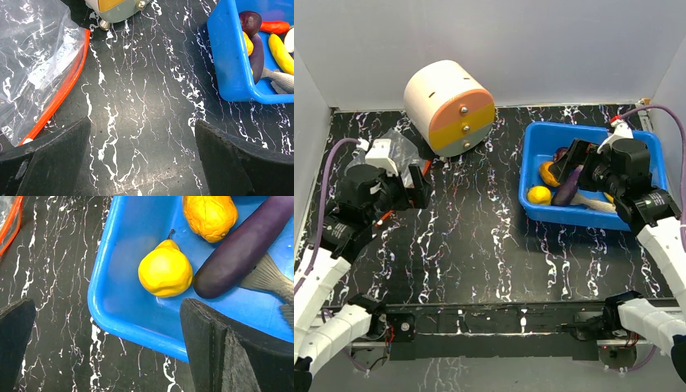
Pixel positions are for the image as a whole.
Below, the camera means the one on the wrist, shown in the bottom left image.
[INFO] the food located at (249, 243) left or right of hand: right
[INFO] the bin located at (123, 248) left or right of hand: right
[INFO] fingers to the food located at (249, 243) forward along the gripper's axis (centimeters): 13.0
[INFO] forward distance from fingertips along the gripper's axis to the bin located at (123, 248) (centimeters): 14.3
